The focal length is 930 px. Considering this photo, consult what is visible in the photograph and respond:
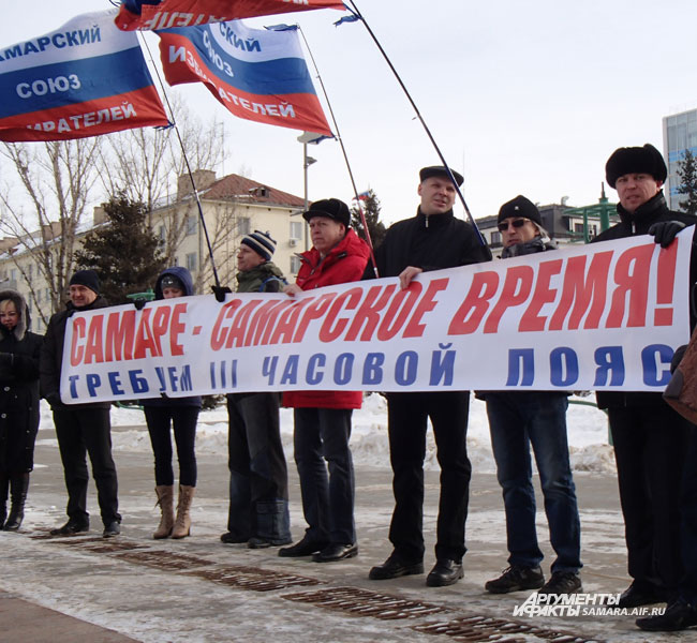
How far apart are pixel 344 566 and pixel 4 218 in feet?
115

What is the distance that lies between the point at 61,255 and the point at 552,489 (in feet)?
116

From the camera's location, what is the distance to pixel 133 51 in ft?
25.6

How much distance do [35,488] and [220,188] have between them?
3823 centimetres

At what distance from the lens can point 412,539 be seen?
517cm

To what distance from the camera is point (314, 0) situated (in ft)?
19.3

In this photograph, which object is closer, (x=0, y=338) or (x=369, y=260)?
(x=369, y=260)

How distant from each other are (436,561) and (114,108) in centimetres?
475

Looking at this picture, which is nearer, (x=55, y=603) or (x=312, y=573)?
(x=55, y=603)

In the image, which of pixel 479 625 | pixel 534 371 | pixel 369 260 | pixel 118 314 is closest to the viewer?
pixel 479 625

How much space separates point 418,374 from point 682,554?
5.77 feet

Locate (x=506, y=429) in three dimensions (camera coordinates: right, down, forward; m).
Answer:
(0.81, 0.55, 4.76)

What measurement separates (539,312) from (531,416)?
527 millimetres

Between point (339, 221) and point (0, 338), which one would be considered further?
point (0, 338)

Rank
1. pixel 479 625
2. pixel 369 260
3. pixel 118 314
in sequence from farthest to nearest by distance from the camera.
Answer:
pixel 118 314
pixel 369 260
pixel 479 625

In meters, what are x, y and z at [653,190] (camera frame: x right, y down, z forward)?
(1.43, -0.61, 4.36)

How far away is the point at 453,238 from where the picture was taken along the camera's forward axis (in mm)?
5277

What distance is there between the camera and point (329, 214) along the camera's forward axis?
6008 millimetres

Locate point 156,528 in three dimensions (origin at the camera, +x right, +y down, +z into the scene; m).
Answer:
(-1.51, 1.63, 7.31)

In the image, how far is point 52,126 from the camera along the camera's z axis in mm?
7750

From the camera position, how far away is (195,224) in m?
49.2

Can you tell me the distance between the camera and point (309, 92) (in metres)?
7.51

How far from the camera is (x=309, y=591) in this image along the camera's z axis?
4656mm
